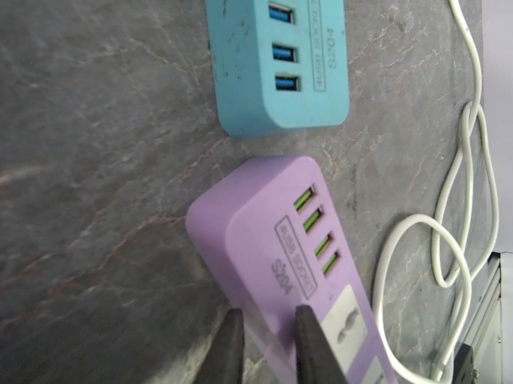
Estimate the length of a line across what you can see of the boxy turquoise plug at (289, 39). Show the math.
Actual size ≈ 5.6 cm
Edges: (210, 46), (344, 35)
Apparent size = sqrt((344 - 210)^2 + (46 - 35)^2) = 134 px
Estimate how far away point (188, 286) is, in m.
0.102
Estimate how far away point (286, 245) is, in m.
0.092
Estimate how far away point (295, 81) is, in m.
0.096
